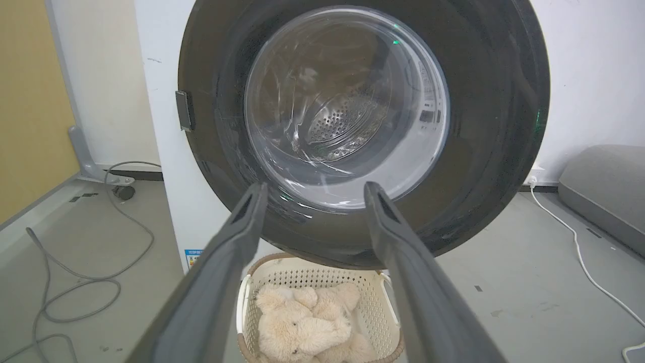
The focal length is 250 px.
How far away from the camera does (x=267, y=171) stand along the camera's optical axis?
0.489 metres

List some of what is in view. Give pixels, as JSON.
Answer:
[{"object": "door", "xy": [478, 126]}]

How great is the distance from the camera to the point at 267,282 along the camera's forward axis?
55.9 cm

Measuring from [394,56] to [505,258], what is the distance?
2.781 feet

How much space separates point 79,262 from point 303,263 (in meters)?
0.641

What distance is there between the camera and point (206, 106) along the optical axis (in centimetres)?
38.4

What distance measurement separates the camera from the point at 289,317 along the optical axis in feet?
1.479

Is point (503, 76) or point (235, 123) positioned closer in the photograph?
point (503, 76)

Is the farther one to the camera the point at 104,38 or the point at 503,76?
the point at 104,38

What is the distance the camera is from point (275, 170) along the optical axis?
501 millimetres

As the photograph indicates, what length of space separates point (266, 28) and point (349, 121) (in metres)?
0.229

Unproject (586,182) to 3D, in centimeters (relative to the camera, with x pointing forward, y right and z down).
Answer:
(105.3, 119.6, 3.6)

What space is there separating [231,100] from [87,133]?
3.008 feet

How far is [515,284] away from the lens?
0.763 meters

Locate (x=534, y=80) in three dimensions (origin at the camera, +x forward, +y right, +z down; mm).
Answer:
(256, 230, -101)

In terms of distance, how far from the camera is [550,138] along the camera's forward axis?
113.5 cm

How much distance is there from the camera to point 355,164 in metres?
0.533

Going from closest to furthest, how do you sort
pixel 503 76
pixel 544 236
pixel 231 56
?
pixel 503 76, pixel 231 56, pixel 544 236
